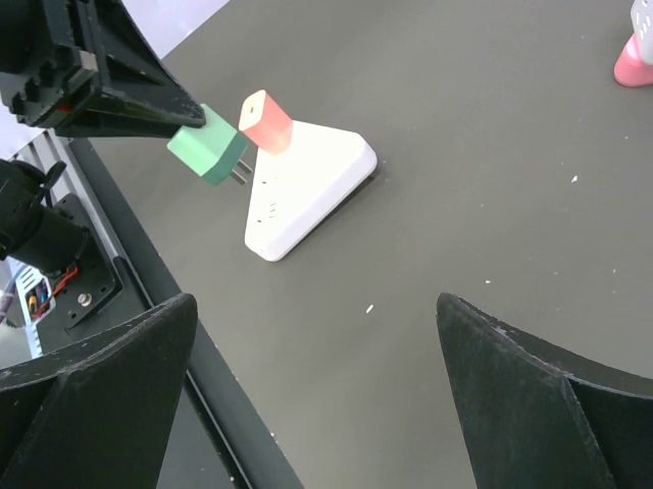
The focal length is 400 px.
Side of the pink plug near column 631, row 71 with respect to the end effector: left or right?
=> right
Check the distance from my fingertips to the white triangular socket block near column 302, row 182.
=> approx. 0.210m
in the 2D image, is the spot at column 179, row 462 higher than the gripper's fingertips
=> no
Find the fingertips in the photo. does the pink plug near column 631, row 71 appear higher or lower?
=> higher
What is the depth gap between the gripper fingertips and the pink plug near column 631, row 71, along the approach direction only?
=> approx. 0.223m
